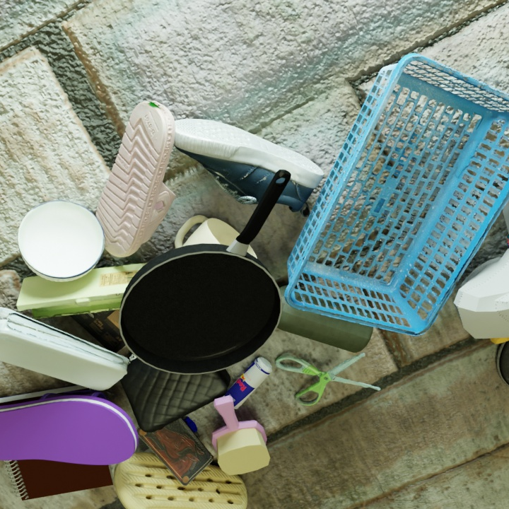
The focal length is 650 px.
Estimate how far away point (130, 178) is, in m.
0.850
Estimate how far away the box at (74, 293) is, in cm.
94.6
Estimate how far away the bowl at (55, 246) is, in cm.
91.7
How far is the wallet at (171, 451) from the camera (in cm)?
107.6
